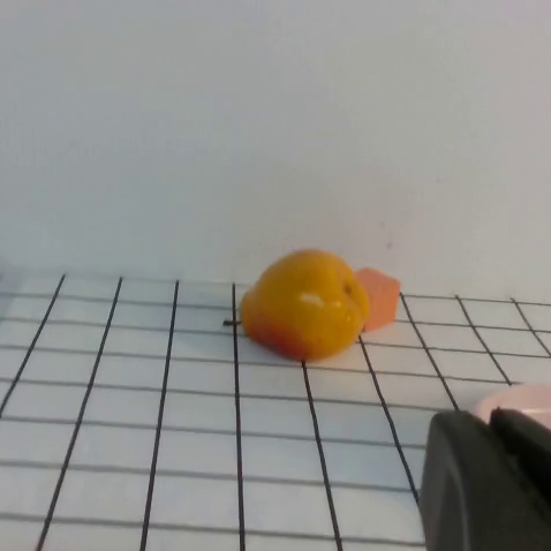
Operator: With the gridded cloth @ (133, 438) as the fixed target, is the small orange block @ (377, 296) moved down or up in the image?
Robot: Down
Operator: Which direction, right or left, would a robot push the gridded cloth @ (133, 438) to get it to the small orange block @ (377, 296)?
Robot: Right
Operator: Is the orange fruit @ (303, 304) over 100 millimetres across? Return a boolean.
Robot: False
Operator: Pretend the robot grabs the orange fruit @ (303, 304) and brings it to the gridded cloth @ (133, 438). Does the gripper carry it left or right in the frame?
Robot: Left
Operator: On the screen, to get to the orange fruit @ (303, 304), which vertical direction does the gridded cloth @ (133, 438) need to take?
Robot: Up
